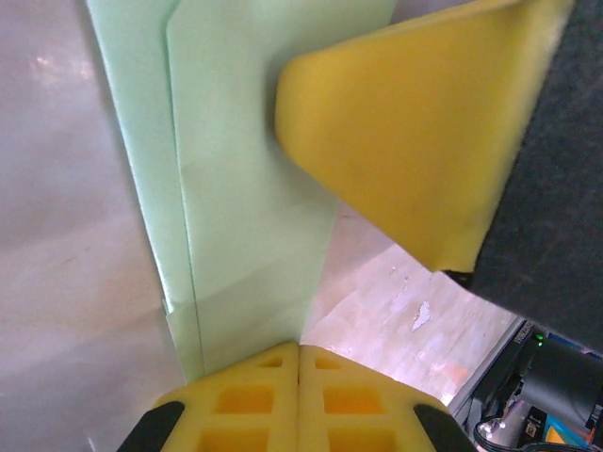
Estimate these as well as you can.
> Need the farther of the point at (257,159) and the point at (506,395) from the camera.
The point at (506,395)
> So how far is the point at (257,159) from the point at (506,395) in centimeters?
~33.9 centimetres
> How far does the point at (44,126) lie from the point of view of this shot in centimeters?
~4.5 centimetres
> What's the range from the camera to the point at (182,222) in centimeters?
~6.2 centimetres
